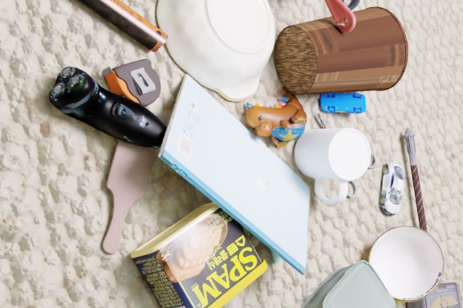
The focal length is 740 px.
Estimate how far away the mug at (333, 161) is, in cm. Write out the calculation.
Edge pixels: (294, 162), (373, 162)
Real span parallel to the image plane ≈ 11.4 cm
Span in pixels = 373 − 294 = 79 px
Depth = focal length × real span ÷ span in pixels = 740 × 11.4 ÷ 79 = 106.8 cm
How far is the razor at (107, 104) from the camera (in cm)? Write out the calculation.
Edge pixels: (54, 82), (163, 137)
Real span parallel to the image plane ≈ 14.2 cm
Span in pixels = √((163 − 54)² + (137 − 82)²) = 122 px
Depth = focal length × real span ÷ span in pixels = 740 × 14.2 ÷ 122 = 86.1 cm
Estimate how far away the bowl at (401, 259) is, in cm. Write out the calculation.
Edge pixels: (386, 231), (428, 294)
Real span parallel to the image plane ≈ 11.9 cm
Span in pixels = √((428 − 386)² + (294 − 231)²) = 76 px
Depth = focal length × real span ÷ span in pixels = 740 × 11.9 ÷ 76 = 115.9 cm
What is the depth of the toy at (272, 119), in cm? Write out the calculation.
Edge pixels: (247, 126), (300, 103)
Real span parallel to the image plane ≈ 8.3 cm
Span in pixels = √((300 − 247)² + (126 − 103)²) = 58 px
Depth = focal length × real span ÷ span in pixels = 740 × 8.3 ÷ 58 = 105.9 cm
